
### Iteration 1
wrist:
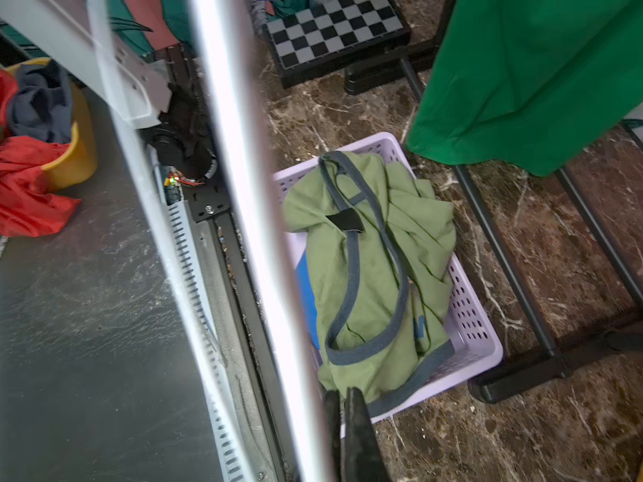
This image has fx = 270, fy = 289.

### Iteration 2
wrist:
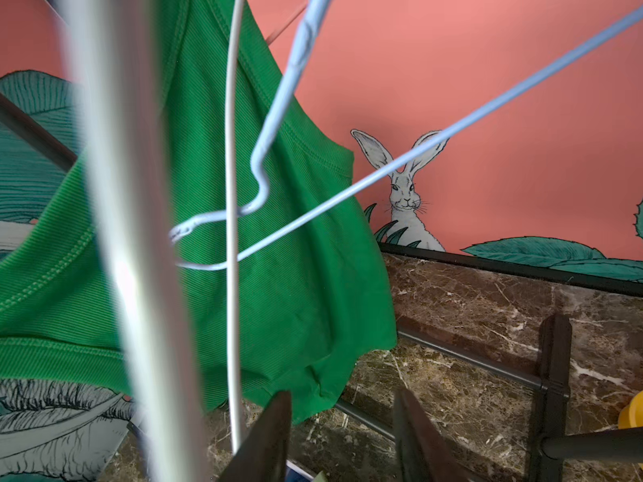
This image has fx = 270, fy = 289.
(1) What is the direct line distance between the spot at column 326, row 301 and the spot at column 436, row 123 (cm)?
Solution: 30.4 centimetres
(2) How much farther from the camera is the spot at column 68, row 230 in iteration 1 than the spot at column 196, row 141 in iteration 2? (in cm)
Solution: 32.1 centimetres
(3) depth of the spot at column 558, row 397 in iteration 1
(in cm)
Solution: 36.0 centimetres
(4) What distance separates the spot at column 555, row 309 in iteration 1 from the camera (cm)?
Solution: 39.3 centimetres
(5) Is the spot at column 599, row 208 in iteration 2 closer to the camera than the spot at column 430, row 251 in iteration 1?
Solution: No
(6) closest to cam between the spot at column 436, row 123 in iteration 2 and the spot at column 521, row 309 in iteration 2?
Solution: The spot at column 436, row 123 in iteration 2
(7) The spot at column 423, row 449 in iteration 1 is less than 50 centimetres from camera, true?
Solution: Yes
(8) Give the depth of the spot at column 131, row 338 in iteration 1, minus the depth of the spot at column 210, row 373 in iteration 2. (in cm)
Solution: 17.9 centimetres
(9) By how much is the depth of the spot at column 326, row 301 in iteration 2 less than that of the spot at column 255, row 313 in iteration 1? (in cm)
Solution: 6.6 centimetres
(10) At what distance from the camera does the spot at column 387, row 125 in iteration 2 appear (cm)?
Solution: 45.1 centimetres
